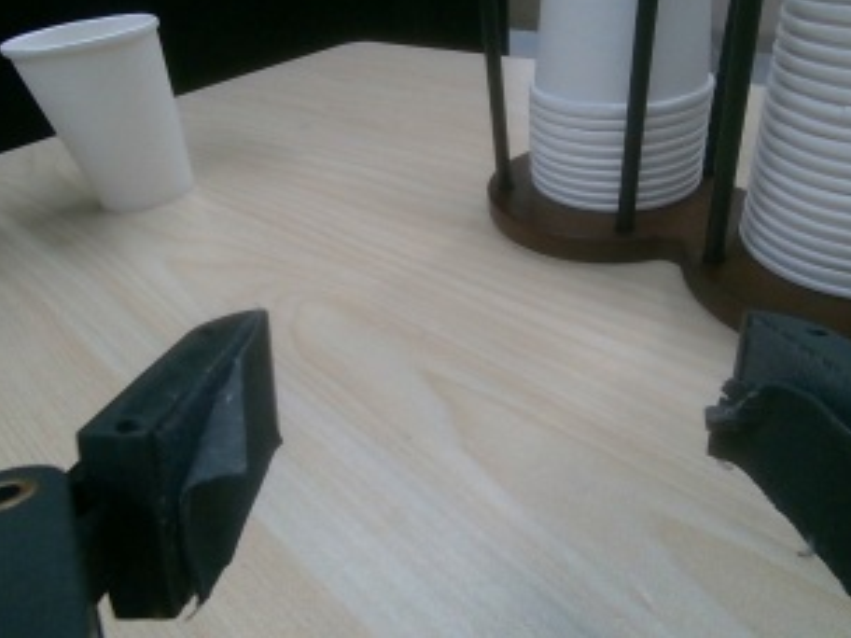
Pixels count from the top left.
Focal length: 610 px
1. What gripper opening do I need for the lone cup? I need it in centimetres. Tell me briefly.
6.2 centimeters wide.
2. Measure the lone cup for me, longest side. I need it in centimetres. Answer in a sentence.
I'd say 11.3 centimeters.
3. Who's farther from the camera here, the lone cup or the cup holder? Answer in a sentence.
The lone cup is further.
